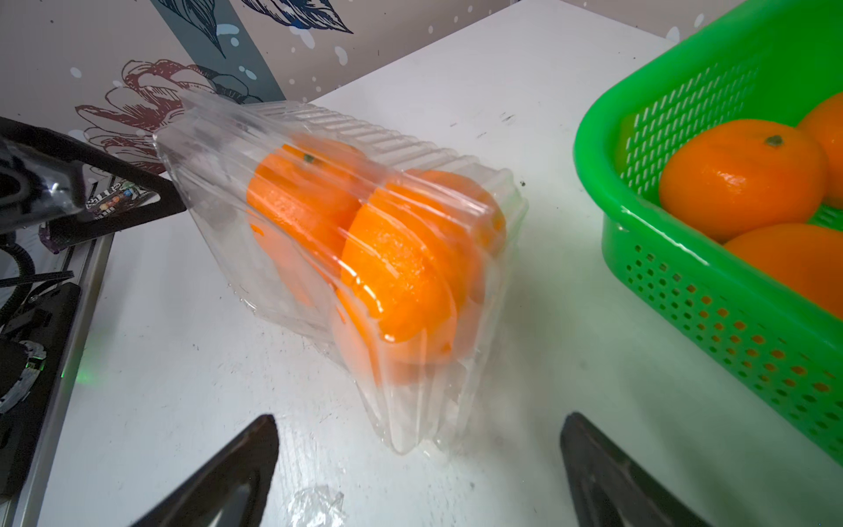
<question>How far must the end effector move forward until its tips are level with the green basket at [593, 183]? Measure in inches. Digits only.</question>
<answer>3.3</answer>
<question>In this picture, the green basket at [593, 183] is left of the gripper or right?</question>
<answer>right</answer>
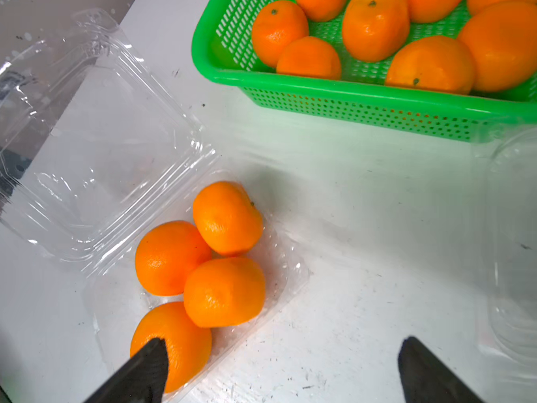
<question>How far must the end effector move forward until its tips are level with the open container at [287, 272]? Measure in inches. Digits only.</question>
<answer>6.4</answer>
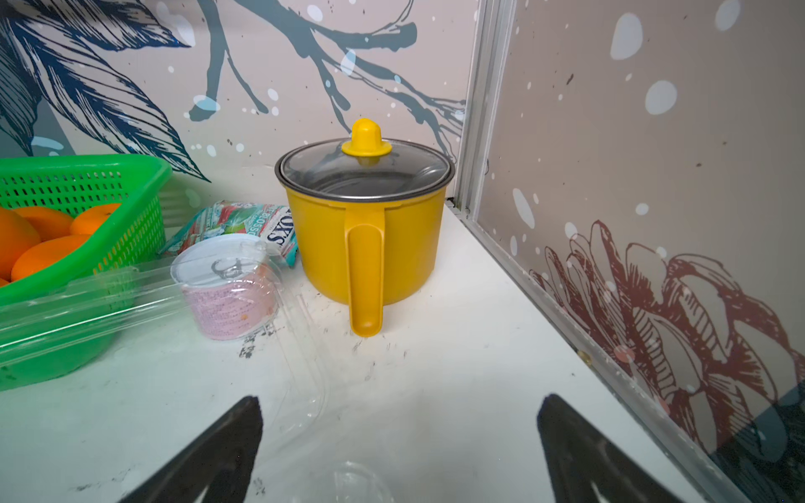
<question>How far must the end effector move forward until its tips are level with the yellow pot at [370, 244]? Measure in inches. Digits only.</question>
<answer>4.7</answer>
